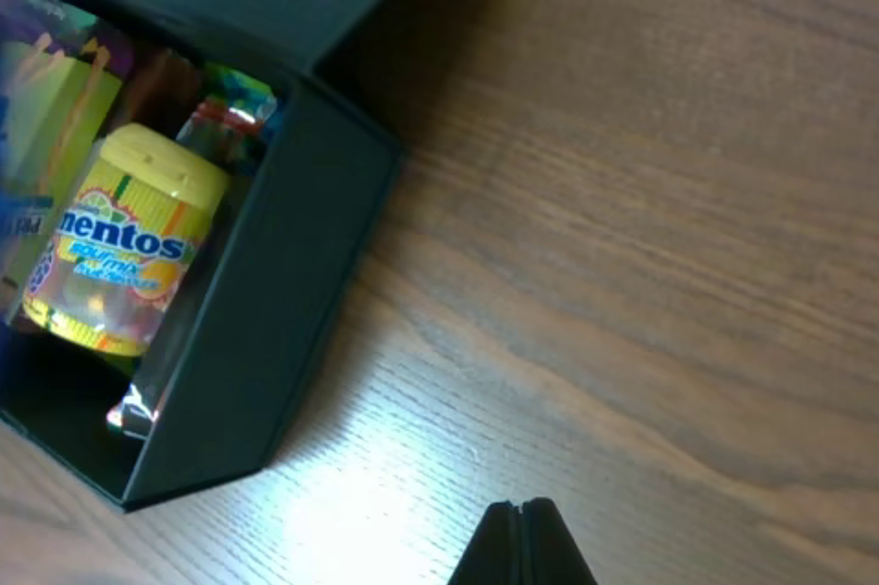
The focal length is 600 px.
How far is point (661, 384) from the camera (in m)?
0.250
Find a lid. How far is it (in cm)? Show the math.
Pixel: (140, 153)
Edges: (154, 187), (175, 144)
Apparent size = sqrt((175 - 154)^2 + (187 - 144)^2) = 48 px
Physical size: about 2.0 cm
Depth = focal length * physical size / apparent size = 600 * 2.0 / 48 = 25.0 cm
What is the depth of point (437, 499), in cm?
27.5
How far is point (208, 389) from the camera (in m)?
0.241
